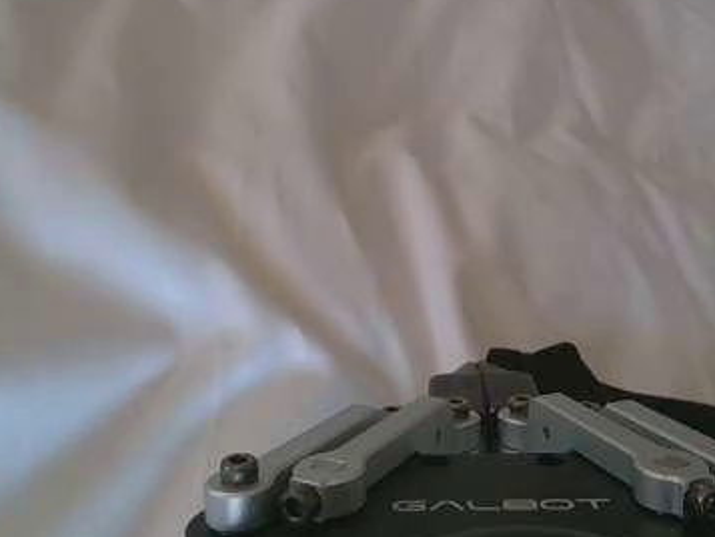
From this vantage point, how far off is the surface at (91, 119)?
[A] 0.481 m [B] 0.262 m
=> B
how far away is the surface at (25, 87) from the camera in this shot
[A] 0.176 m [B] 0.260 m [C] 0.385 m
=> B
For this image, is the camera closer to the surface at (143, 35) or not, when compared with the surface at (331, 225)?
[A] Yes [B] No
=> B
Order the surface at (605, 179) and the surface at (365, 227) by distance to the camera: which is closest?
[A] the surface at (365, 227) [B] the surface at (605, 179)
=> A
